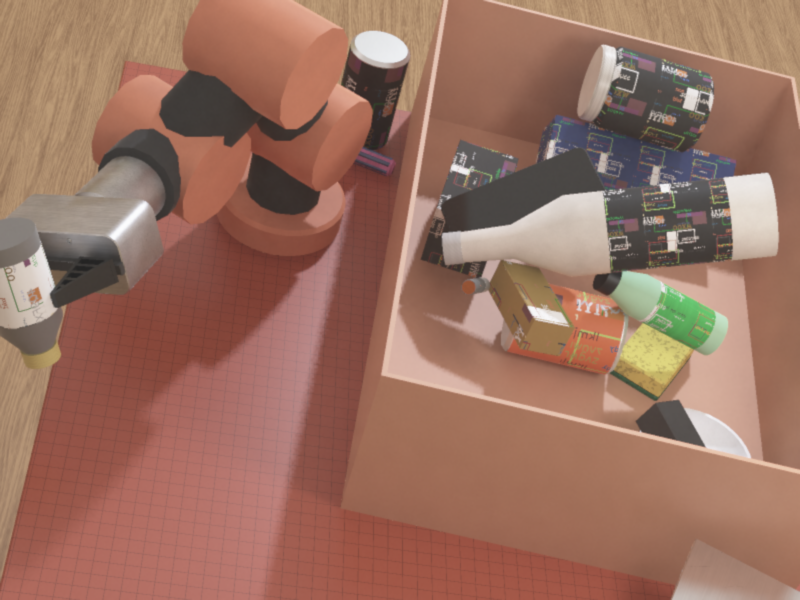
The longest measurement of the jar is around 0.14 m.
Measured end to end, the bottle near (x=634, y=228) is approximately 0.30 m.
In reality, the jar is 0.09 m wide.
The estimated width of the sponge near (x=651, y=361) is 0.06 m.
